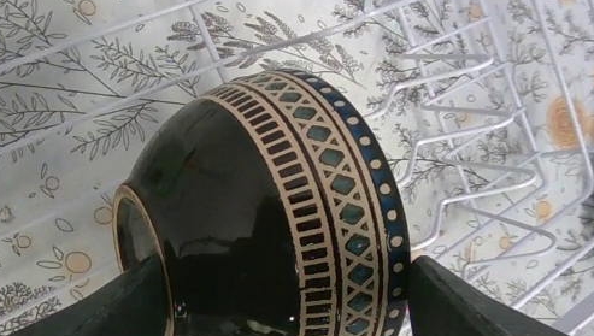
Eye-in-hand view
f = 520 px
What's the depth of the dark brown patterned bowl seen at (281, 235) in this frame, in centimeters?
12.6 centimeters
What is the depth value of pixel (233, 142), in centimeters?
13.7 centimeters
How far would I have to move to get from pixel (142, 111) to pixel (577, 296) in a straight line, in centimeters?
32.1 centimeters
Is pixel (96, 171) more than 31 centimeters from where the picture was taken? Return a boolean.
false
